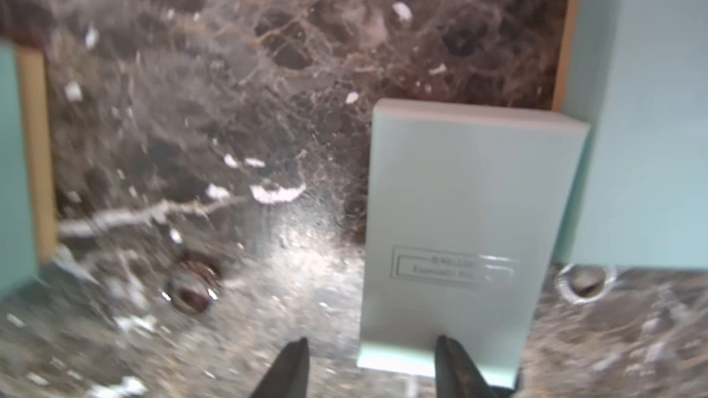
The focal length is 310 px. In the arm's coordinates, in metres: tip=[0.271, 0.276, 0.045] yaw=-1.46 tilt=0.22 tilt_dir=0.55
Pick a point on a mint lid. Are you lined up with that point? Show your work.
Mint lid: pixel (471, 205)
Going straight down, the gripper lands at: (370, 347)
Gap right in the image ~ 0.026 m
Gap up in the image ~ 0.046 m
Image right, in the arm's axes = (cos(yaw), sin(yaw)) = (cos(-1.46), sin(-1.46)) = (0.111, -0.994)
Image up, in the arm's axes = (-sin(yaw), cos(yaw)) = (0.994, 0.111)
Move = gap right * image right + gap up * image up = 0.026 * (0.111, -0.994) + 0.046 * (0.994, 0.111) = (0.049, -0.021) m
New position = tip + move = (0.271, 0.276) + (0.049, -0.021) = (0.320, 0.255) m
Distance to move = sqrt(0.049**2 + (-0.021)**2) = 0.053 m
Lined up (within 0.02 m)? 0.053 >= 0.02, so no
